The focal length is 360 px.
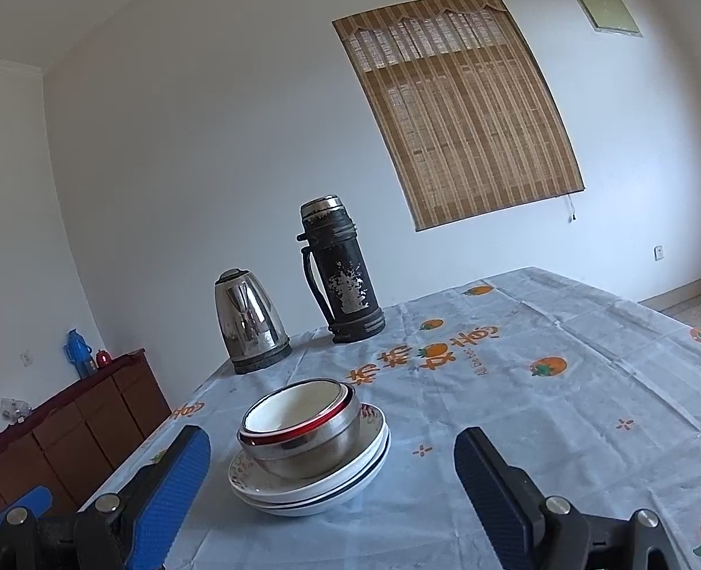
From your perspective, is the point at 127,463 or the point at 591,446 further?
the point at 127,463

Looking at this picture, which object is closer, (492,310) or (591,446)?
(591,446)

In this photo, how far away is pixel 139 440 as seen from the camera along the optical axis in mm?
2001

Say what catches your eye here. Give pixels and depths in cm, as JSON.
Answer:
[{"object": "black thermos", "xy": [341, 285], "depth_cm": 79.1}, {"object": "steel kettle", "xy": [248, 328], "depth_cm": 83.3}]

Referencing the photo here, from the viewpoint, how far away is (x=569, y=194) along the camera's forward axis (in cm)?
189.7

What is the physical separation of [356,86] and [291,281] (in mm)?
1298

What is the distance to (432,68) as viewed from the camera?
189.4 centimetres

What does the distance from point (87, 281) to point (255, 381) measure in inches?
101.63

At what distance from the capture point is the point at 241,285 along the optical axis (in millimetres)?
825

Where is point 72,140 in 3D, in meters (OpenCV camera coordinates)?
(-2.337, -1.370, 2.177)

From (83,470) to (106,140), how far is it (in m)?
2.395

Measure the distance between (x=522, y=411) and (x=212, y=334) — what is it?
7.444 ft

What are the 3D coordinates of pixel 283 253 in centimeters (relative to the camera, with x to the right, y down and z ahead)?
(-40.7, -19.9, 214.8)

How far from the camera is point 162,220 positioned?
2199 mm

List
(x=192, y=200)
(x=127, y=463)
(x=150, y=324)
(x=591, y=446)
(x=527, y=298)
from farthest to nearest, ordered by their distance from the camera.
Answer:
1. (x=150, y=324)
2. (x=192, y=200)
3. (x=527, y=298)
4. (x=127, y=463)
5. (x=591, y=446)

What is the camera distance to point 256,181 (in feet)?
6.867

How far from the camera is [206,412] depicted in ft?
2.090

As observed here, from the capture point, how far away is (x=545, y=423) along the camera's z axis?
0.309 m
